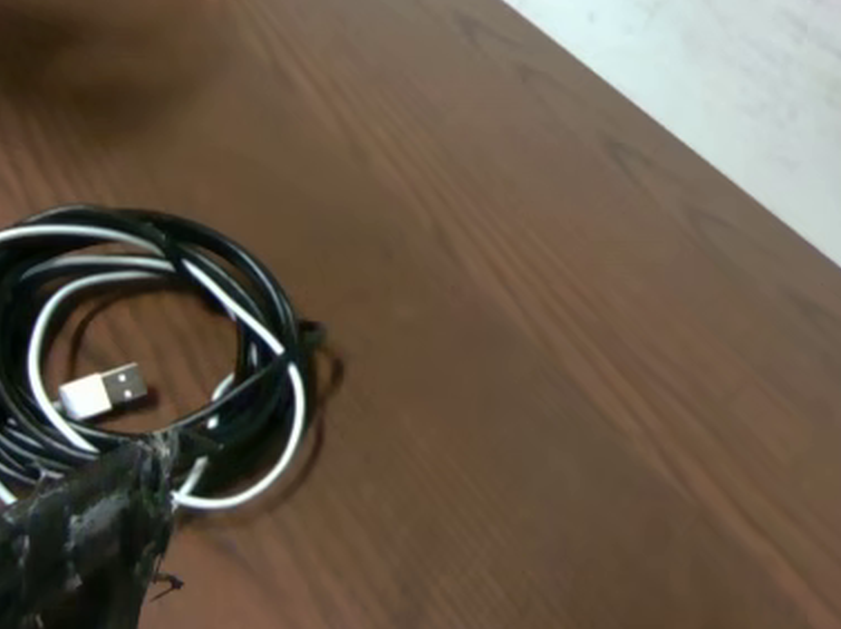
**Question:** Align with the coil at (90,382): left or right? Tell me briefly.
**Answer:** The answer is left.

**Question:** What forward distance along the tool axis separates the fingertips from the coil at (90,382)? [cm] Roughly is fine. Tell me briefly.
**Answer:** 14 centimetres forward.

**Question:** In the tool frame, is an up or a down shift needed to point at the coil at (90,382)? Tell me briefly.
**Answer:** You'd move down.

